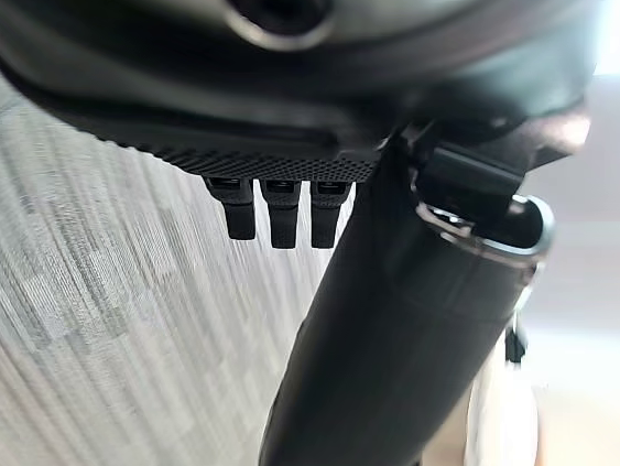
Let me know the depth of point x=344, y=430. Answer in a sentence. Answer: Point x=344, y=430 sits 7.5 cm from the camera.
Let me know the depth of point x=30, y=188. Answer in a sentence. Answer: Point x=30, y=188 sits 56.9 cm from the camera.
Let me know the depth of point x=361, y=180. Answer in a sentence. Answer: Point x=361, y=180 sits 10.1 cm from the camera.
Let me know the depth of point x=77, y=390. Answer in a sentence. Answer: Point x=77, y=390 sits 62.5 cm from the camera.
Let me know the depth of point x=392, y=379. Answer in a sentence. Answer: Point x=392, y=379 sits 6.8 cm from the camera.
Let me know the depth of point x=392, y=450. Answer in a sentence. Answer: Point x=392, y=450 sits 7.5 cm from the camera.
